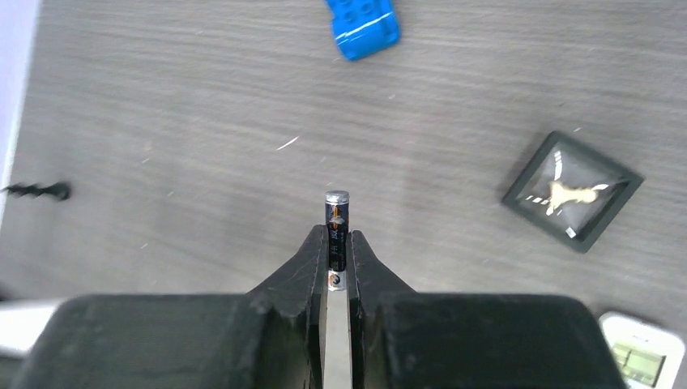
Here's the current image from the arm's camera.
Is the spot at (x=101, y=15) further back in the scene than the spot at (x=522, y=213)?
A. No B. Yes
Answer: B. Yes
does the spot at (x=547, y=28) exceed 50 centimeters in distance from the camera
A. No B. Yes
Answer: A. No
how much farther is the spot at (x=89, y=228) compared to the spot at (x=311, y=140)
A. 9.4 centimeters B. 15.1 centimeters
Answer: A. 9.4 centimeters
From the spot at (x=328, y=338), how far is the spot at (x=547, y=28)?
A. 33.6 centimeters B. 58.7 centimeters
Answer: A. 33.6 centimeters
